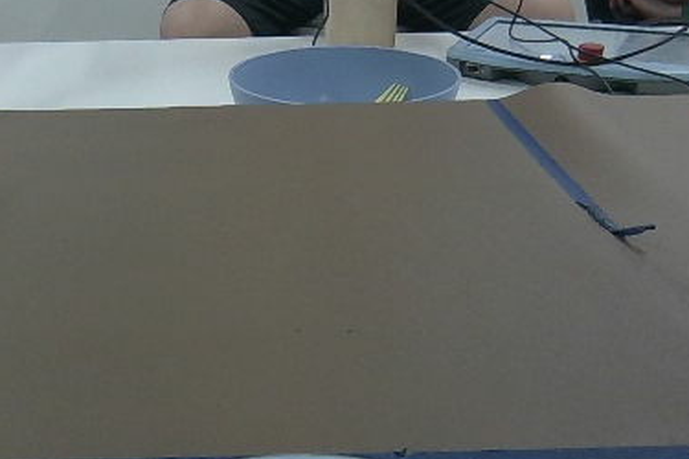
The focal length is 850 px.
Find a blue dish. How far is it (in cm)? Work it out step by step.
Location: (344, 76)
Edges: (228, 75), (460, 75)
Size in the image = 460 - 228 = 232 px
Physical size ≈ 19.9 cm
Distance = focal length * physical size / size in the image = 850 * 19.9 / 232 = 72.9 cm
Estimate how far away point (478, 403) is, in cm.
31.3
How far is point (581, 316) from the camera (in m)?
0.364
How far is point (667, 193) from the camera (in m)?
0.475
